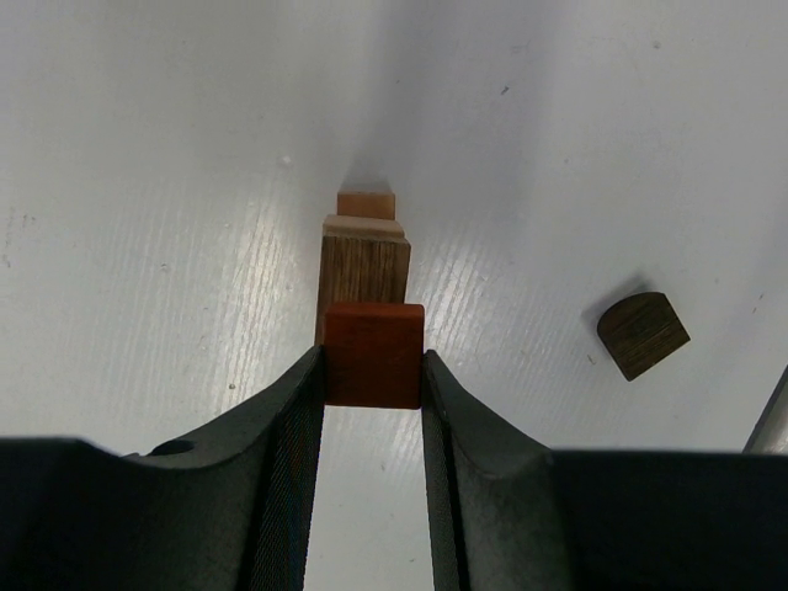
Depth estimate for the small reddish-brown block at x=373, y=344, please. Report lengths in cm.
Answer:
14 centimetres, roughly.
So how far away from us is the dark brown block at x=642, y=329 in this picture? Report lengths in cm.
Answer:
The dark brown block at x=642, y=329 sits about 22 centimetres away.
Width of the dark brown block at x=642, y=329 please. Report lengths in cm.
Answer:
Somewhere near 3 centimetres.
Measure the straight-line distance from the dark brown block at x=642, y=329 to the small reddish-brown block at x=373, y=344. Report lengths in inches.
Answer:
It's about 6 inches.
